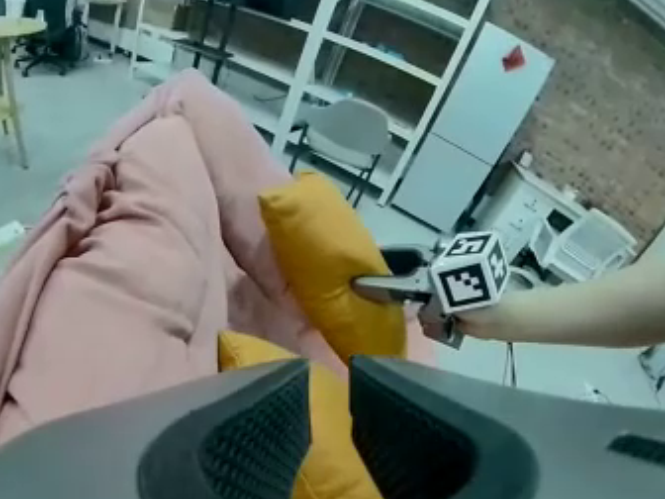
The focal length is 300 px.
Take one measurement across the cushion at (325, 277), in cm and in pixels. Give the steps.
Actual size ≈ 13.7 cm
Opposite edges: (294, 292), (379, 251)
Apparent size = √((379 − 294)² + (292 − 251)²) = 94 px
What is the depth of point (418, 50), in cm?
224.0
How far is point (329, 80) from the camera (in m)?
2.565
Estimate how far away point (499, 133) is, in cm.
179.3
